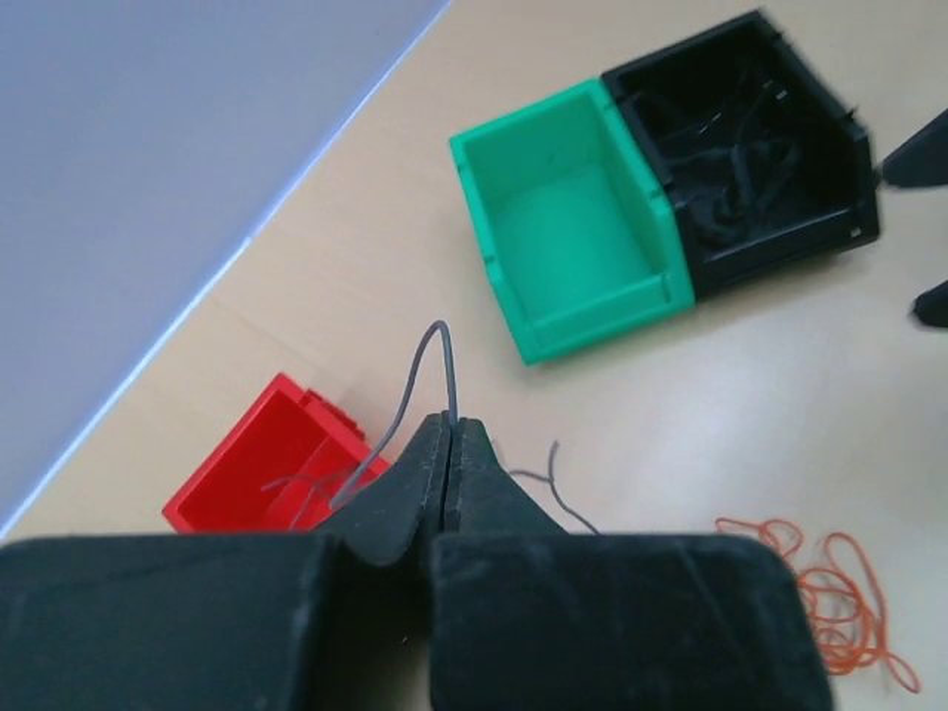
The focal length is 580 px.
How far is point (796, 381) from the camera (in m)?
0.37
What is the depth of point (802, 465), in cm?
34.7
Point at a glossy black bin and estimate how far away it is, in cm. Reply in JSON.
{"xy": [759, 159], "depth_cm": 40.6}
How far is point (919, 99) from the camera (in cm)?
42.7
